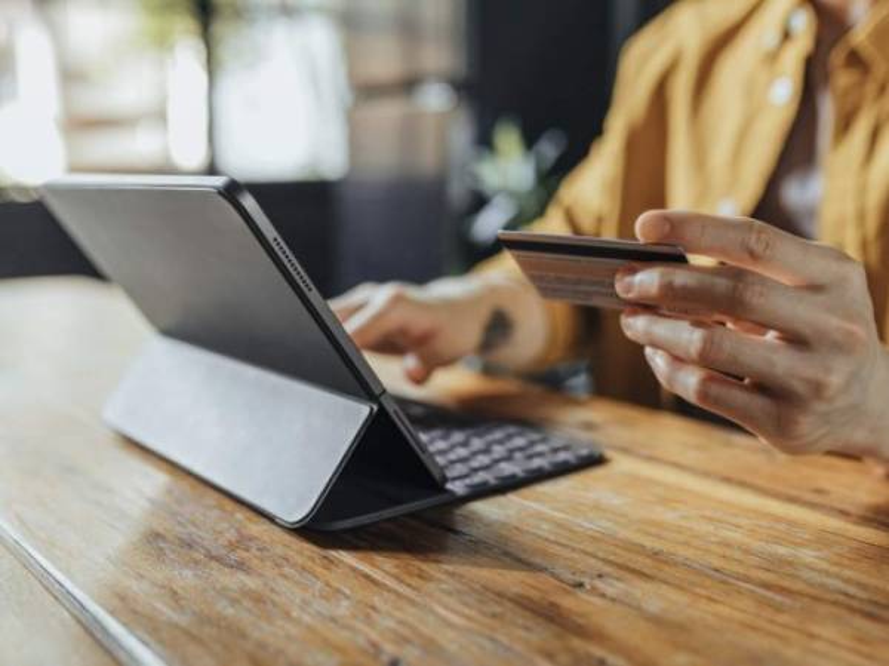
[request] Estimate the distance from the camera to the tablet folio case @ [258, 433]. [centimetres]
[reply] 85.7 centimeters
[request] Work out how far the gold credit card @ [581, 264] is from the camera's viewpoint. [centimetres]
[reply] 79.2 centimeters
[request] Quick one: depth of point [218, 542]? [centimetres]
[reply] 78.2 centimeters
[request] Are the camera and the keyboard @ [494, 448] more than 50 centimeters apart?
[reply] Yes
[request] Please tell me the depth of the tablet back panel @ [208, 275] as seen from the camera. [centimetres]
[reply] 83.7 centimeters
